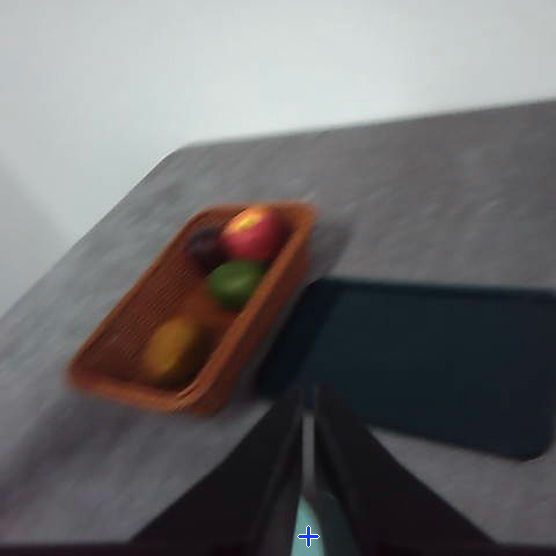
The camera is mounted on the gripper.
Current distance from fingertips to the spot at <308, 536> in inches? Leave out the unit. 10.4
